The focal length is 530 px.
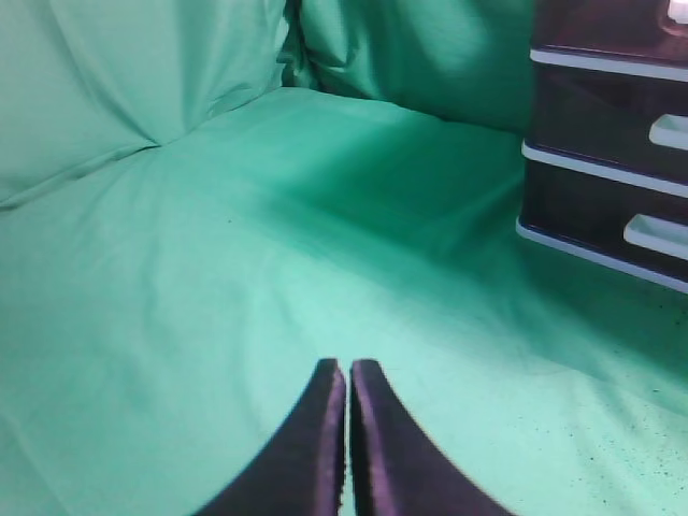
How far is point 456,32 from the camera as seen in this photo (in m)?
0.76

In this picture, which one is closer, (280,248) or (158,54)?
(280,248)

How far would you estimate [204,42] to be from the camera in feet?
2.81

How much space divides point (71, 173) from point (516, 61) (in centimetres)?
66.8

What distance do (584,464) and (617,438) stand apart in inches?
1.29

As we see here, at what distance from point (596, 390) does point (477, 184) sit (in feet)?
1.04

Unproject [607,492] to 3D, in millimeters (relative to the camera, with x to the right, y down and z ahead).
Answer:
(162, 158, 329)

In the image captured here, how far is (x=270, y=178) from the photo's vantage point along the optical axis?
74.5 centimetres

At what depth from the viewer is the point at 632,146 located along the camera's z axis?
0.44 meters

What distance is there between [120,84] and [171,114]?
0.326 feet

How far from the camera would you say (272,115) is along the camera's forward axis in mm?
942

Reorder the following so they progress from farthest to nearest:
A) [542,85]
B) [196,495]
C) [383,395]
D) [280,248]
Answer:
[280,248], [542,85], [196,495], [383,395]

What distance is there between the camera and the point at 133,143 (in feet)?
2.82

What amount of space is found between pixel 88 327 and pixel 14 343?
7.5cm

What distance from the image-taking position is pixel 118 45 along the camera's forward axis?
769 mm

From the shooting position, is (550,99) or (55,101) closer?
(550,99)

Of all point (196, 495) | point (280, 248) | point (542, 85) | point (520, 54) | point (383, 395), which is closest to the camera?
point (383, 395)

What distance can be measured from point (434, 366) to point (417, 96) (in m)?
0.56

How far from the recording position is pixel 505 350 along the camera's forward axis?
43.2cm

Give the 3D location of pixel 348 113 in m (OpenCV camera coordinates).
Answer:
(0.004, -0.214, 0.902)

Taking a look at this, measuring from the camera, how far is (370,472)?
76 mm

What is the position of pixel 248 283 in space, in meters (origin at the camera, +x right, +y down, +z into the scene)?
(-0.103, 0.047, 0.557)

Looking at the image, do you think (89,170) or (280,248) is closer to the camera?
(280,248)
